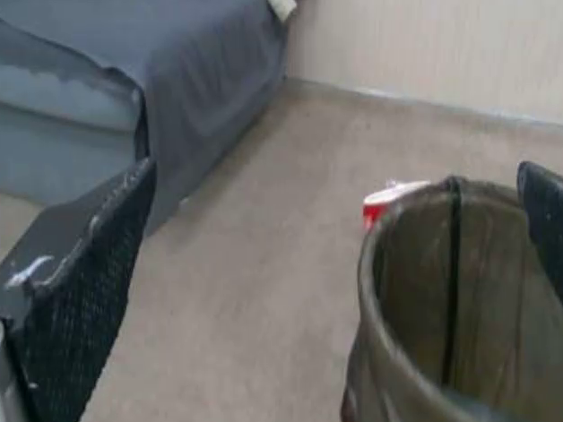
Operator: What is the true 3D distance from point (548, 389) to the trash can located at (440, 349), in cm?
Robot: 10.9cm
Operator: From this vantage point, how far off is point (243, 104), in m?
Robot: Point (243, 104) sits about 1.000m away.
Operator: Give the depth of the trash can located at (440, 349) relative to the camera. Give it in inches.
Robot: About 20.3in from the camera.
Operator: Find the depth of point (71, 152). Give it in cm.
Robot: About 78.4cm.
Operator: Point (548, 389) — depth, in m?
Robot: 0.449m, roughly.
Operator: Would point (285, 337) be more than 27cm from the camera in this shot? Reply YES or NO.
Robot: YES
